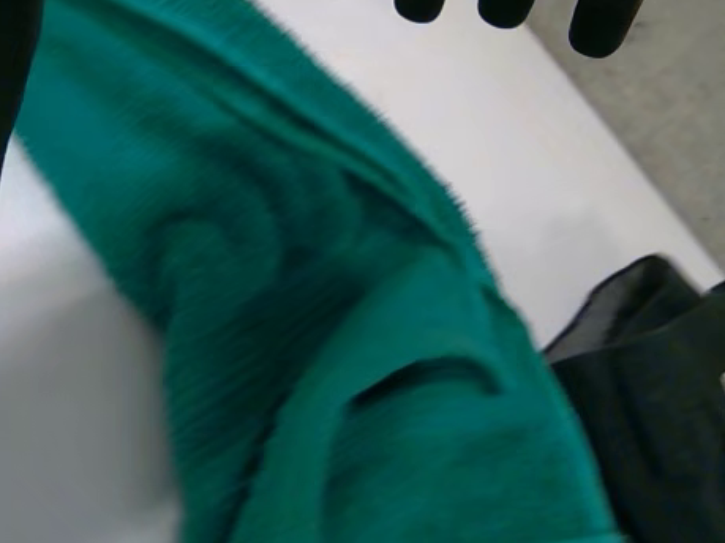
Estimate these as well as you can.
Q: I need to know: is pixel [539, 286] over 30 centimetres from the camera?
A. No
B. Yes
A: B
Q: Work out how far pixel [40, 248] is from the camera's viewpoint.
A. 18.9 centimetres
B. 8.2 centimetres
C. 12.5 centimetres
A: A
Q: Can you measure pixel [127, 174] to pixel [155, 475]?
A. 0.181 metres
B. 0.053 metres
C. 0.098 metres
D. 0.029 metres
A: C
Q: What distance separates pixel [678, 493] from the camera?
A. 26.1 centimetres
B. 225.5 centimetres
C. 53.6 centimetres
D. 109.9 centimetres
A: A
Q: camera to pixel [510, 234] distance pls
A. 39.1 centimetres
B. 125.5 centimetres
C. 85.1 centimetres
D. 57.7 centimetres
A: A
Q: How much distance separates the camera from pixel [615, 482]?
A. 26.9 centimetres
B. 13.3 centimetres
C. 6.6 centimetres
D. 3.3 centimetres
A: A
